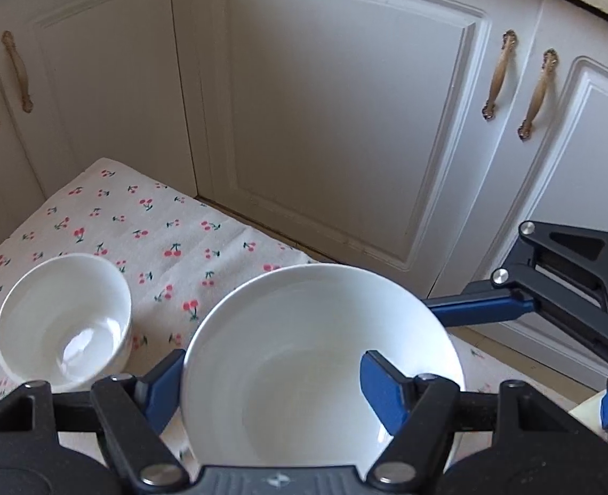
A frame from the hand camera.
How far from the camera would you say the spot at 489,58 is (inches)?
The spot at 489,58 sits about 18.3in away.
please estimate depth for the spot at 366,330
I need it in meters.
It's roughly 0.166m from the lens.
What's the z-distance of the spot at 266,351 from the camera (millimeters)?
The camera is 159mm from the spot at 266,351.
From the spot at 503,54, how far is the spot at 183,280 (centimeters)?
~48.4cm
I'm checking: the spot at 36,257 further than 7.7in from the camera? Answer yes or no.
yes
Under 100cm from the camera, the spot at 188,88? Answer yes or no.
yes
